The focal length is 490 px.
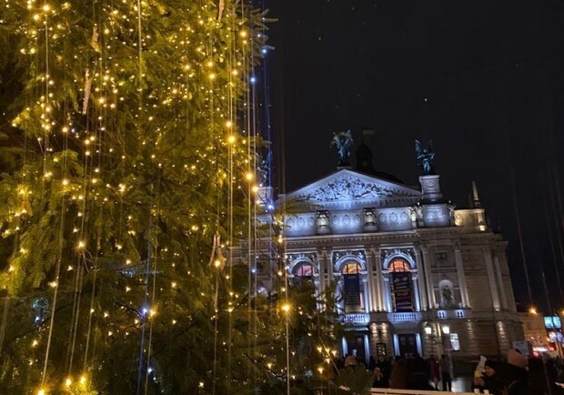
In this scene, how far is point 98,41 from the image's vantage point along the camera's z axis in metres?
3.65

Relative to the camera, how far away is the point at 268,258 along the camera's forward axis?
13.8ft

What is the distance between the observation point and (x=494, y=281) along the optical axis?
1446 inches

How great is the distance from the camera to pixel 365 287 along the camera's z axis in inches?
1470

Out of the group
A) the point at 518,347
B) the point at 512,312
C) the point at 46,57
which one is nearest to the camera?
the point at 46,57

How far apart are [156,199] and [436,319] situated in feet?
115

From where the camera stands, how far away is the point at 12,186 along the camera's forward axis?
3057mm

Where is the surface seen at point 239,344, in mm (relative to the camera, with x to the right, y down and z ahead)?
(-256, 888, 2953)

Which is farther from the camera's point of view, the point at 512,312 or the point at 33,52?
the point at 512,312

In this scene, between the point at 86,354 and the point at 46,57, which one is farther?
the point at 46,57

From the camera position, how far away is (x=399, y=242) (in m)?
37.8

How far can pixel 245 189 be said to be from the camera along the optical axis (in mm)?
4723

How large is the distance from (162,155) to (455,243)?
36.2 metres

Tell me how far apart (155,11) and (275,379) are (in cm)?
312

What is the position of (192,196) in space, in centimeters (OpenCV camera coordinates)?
(-67, -1, 368)

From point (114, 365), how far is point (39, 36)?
2.35 meters

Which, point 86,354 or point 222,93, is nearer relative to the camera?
point 86,354

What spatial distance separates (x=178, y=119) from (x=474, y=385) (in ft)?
20.8

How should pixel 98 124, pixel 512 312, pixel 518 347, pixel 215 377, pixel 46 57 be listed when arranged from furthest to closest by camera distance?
1. pixel 512 312
2. pixel 518 347
3. pixel 98 124
4. pixel 46 57
5. pixel 215 377

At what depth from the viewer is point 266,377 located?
311 cm

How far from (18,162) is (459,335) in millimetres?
35829

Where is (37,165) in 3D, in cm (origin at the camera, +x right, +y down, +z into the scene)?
(-159, -21, 319)

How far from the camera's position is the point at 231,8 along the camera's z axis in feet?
16.2
